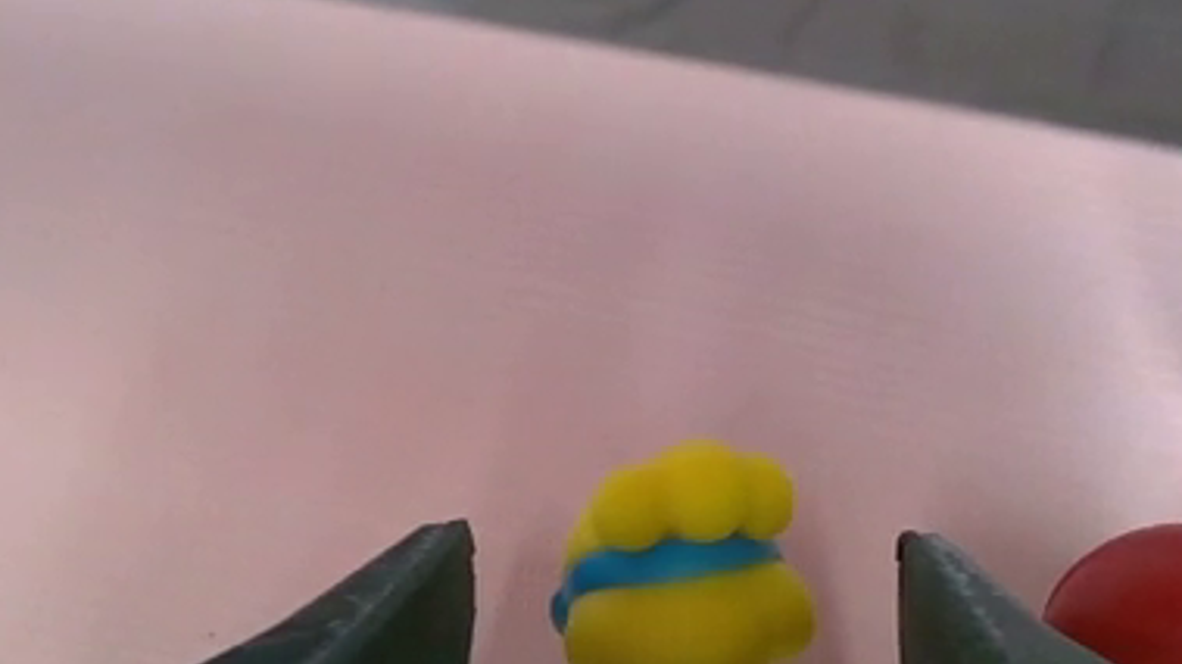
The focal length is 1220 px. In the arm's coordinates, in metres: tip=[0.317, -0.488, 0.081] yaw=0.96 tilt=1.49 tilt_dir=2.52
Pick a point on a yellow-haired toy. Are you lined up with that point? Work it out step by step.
Yellow-haired toy: pixel (678, 603)
Spot straight below the gripper: (682, 556)
Gap right in the image ≈ -0.001 m
Gap up in the image ≈ -0.011 m
Image right, in the arm's axes = (cos(yaw), sin(yaw)) = (cos(0.96), sin(0.96)) = (0.574, 0.819)
Image up, in the arm's axes = (-sin(yaw), cos(yaw)) = (-0.819, 0.574)
Move = gap right * image right + gap up * image up = -0.001 * (0.574, 0.819) + (-0.011) * (-0.819, 0.574) = (0.008, -0.007) m
New position = tip + move = (0.317, -0.488) + (0.008, -0.007) = (0.325, -0.495) m
Length of the move = sqrt(0.008^2 + (-0.007)^2) = 0.011 m
Lined up (within 0.02 m)? 0.011 < 0.02, so yes
